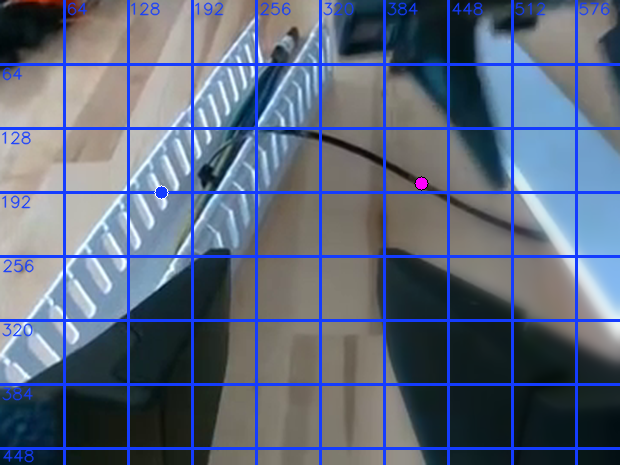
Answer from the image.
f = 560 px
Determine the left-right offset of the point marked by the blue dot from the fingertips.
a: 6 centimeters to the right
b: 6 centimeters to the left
b
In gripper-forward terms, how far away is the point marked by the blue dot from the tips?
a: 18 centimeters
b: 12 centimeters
a
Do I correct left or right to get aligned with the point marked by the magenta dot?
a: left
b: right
b
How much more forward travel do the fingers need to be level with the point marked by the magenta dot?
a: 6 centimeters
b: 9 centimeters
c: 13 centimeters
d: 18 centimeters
d
